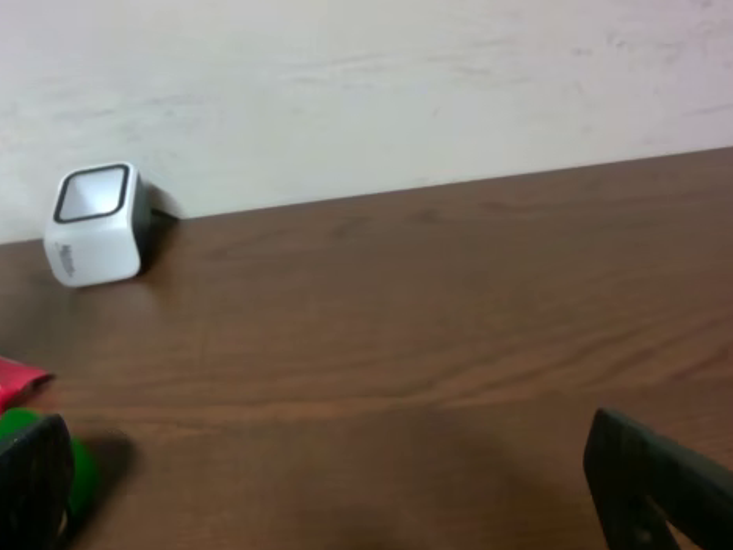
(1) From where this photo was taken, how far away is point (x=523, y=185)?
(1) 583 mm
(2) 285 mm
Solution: (1) 583 mm
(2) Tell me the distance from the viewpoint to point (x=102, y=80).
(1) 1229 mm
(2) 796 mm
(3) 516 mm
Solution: (3) 516 mm
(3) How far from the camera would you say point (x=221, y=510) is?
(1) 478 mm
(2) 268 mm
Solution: (2) 268 mm
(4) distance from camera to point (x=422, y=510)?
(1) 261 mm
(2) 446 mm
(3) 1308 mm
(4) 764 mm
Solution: (1) 261 mm
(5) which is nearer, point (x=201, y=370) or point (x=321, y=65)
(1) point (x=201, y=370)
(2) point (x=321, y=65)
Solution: (1) point (x=201, y=370)
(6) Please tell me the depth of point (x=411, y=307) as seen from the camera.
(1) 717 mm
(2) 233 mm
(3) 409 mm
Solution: (3) 409 mm
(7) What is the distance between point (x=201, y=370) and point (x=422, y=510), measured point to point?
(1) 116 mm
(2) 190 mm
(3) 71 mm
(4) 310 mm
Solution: (2) 190 mm
